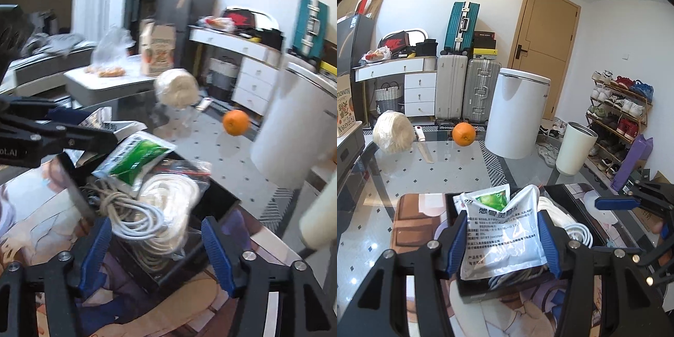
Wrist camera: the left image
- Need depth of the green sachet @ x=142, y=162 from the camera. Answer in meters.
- 0.206 m
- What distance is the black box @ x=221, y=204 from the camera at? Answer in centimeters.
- 19.3 cm
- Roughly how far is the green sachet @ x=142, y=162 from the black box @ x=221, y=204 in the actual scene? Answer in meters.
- 0.098 m
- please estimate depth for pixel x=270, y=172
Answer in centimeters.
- 33.0 cm
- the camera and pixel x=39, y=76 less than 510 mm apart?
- No
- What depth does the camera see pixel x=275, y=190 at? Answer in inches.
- 37.6 in
